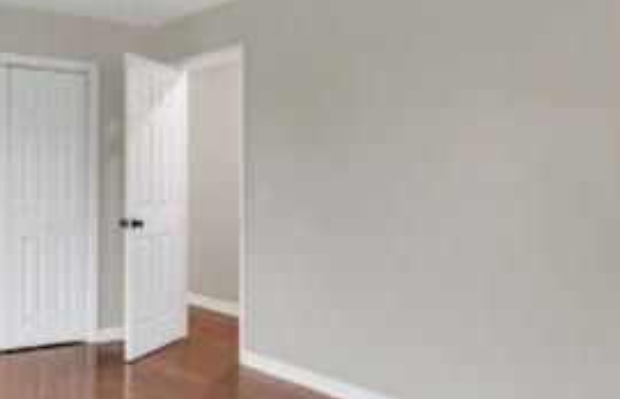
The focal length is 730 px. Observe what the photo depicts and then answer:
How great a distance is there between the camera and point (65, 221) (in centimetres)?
525

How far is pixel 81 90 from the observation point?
17.3 feet

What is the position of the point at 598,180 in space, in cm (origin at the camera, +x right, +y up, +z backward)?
(115, 10, -330)

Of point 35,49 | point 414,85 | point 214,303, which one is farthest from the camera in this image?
point 214,303

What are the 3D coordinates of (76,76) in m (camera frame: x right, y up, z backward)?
(-1.77, 0.93, -5.26)

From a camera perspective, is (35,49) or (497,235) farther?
(35,49)

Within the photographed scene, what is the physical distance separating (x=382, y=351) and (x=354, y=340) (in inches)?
7.6

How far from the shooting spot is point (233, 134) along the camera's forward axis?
271 inches

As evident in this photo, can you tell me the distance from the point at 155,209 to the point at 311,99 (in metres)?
1.50

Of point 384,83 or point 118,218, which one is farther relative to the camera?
point 118,218

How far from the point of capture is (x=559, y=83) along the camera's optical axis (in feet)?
11.2

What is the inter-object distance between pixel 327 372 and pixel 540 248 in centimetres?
152

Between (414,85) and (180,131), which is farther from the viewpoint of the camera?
(180,131)

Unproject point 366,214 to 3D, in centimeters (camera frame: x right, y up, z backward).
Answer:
(28, -7, -418)

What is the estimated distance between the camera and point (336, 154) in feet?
14.2

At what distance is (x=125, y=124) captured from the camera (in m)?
4.99

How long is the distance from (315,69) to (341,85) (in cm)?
24

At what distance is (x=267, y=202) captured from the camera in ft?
15.6

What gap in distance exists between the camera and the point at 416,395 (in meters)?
3.99

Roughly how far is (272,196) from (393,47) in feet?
4.19

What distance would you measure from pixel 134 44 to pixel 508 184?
10.6 ft

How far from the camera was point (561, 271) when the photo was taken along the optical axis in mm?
3434

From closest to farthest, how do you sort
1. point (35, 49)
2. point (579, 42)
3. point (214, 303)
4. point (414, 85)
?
point (579, 42), point (414, 85), point (35, 49), point (214, 303)
